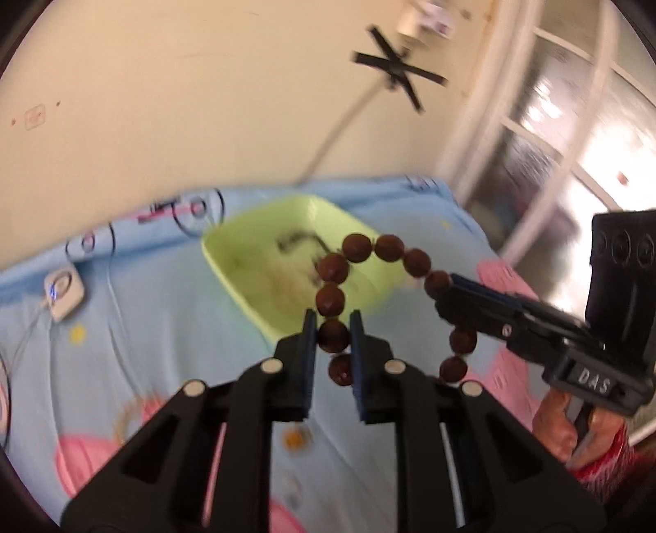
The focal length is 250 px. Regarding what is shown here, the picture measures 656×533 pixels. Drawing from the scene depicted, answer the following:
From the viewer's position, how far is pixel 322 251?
324 mm

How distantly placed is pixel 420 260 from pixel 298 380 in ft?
0.283

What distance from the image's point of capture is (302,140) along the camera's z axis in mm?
331

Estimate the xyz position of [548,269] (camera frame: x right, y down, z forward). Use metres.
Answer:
(0.494, 0.020, 0.418)

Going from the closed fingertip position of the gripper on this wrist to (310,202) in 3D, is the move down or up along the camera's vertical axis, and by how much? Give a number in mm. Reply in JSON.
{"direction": "up", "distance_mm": 111}

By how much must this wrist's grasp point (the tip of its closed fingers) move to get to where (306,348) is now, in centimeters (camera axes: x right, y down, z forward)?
(-0.9, -0.3, -4.2)

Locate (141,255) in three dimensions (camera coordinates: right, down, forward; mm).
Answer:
(-232, -7, 247)

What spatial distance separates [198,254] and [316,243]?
5.96 inches

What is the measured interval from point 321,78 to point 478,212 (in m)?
0.517

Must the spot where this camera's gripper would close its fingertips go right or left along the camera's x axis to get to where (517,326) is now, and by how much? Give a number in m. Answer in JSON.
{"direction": "right", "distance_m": 0.086}

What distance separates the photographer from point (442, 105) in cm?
41.9

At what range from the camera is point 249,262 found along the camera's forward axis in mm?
286

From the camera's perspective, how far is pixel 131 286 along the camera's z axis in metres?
0.217

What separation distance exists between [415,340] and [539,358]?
192 millimetres

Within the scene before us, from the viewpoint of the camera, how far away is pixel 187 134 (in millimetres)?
234

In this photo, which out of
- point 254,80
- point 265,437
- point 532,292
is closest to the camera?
point 265,437

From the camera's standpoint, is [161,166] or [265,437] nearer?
[265,437]

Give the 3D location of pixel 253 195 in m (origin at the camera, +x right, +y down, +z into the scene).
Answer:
(-0.103, -0.086, 0.318)

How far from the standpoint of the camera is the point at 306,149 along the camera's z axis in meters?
0.346

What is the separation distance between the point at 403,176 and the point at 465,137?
0.655ft

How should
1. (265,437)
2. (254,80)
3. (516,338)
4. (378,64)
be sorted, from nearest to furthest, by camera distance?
1. (265,437)
2. (516,338)
3. (254,80)
4. (378,64)

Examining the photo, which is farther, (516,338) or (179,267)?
(179,267)

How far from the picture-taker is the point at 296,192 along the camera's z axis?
0.350 metres

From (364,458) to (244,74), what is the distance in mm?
402

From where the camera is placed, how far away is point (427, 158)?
1.698 ft

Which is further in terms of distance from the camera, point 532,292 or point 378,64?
point 532,292

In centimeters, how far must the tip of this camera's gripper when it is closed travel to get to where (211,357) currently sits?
13.7
